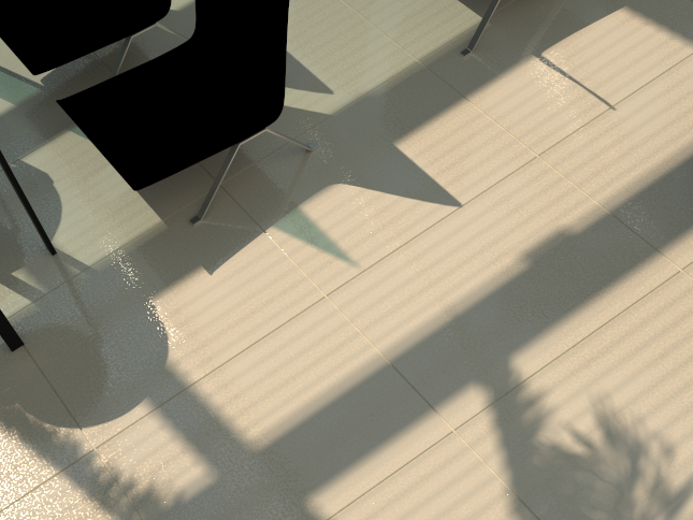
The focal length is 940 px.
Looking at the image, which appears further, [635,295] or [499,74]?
[499,74]

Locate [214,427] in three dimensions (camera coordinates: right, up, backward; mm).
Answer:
(-512, -640, -3588)

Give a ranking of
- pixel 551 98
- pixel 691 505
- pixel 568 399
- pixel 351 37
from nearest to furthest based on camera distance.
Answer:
pixel 691 505 < pixel 568 399 < pixel 551 98 < pixel 351 37

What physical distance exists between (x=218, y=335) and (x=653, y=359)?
5.56ft

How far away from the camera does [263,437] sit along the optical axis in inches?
139

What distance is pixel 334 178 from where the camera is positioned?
4.34 m

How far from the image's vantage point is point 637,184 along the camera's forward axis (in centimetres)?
415

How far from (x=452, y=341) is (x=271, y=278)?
82 centimetres

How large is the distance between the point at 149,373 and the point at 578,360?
1687mm

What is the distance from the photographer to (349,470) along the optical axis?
3418 millimetres

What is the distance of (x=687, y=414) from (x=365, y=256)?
1418 mm

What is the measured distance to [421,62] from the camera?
4748 mm

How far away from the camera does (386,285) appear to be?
394 centimetres

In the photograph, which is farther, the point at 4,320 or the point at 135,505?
the point at 4,320

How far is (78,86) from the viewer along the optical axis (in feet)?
16.1

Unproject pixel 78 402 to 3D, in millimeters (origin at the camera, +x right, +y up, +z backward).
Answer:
(-1084, -563, -3714)

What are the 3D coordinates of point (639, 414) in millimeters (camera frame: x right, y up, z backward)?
(1070, -562, -3467)

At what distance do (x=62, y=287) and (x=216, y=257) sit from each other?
69cm

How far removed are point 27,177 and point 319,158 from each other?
55.1 inches

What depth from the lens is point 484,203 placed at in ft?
13.7

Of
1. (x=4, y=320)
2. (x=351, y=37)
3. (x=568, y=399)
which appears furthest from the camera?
(x=351, y=37)

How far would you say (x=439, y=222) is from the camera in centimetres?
412

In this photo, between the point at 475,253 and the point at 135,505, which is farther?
the point at 475,253
